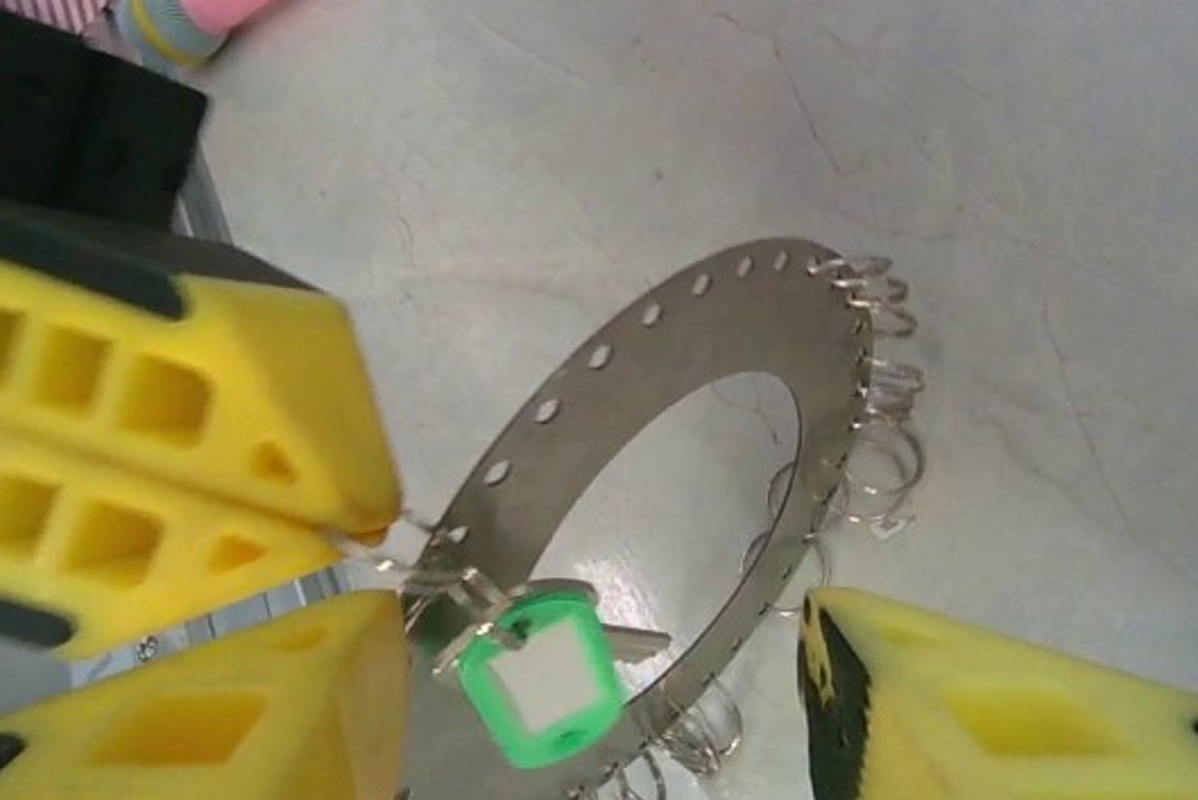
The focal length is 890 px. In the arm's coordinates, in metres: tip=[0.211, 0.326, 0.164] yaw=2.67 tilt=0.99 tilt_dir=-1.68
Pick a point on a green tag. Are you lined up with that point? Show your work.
Green tag: pixel (546, 699)
Spot straight below the gripper: (905, 680)
Error right in the image ~ -0.025 m
Error up in the image ~ -0.005 m
Image right, in the arm's axes = (cos(yaw), sin(yaw)) = (cos(2.67), sin(2.67)) = (-0.891, 0.454)
Image up, in the arm's axes = (-sin(yaw), cos(yaw)) = (-0.454, -0.891)
Move = error right * image right + error up * image up = -0.025 * (-0.891, 0.454) + (-0.005) * (-0.454, -0.891) = (0.025, -0.007) m
Goal = tip + move = (0.211, 0.326) + (0.025, -0.007) = (0.236, 0.319) m
Length of the move = sqrt(0.025**2 + (-0.007)**2) = 0.026 m
Lined up (within 0.02 m)? 0.026 >= 0.02, so no
